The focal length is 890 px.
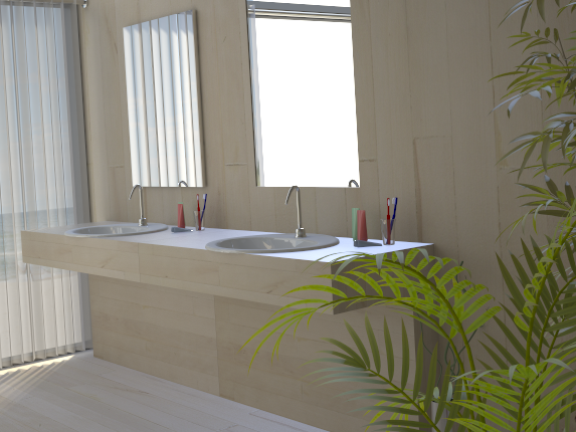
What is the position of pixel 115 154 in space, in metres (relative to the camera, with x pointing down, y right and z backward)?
(-0.35, -0.98, -4.99)

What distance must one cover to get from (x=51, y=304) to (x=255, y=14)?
6.95 feet

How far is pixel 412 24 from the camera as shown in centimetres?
330

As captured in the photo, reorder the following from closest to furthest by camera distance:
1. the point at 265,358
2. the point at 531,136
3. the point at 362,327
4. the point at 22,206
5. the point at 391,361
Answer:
the point at 391,361, the point at 531,136, the point at 362,327, the point at 265,358, the point at 22,206

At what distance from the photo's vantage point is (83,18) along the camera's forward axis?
5114mm

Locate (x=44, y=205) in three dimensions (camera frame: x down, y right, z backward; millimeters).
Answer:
(-59, -1373, -4954)

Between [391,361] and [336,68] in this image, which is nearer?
[391,361]

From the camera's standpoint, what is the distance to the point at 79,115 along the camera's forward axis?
507 centimetres

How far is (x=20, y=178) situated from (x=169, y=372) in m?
1.37

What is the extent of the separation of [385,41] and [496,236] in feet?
2.82

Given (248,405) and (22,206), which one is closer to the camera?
(248,405)

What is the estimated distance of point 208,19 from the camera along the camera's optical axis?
4219 mm

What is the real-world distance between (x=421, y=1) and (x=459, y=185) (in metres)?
0.69

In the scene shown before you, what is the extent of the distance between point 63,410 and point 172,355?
63 cm

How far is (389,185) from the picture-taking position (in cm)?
347

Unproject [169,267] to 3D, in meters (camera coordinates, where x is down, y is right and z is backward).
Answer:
(0.22, -0.50, -3.72)

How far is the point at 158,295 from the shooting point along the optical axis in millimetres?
4539

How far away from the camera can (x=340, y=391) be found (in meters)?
3.60

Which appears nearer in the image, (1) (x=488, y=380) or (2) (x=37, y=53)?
(1) (x=488, y=380)

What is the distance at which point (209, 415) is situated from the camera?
3941 mm

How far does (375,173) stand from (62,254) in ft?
5.83

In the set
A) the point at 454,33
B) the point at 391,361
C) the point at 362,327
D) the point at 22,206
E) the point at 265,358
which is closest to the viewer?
the point at 391,361

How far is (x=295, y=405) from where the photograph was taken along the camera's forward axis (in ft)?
12.5
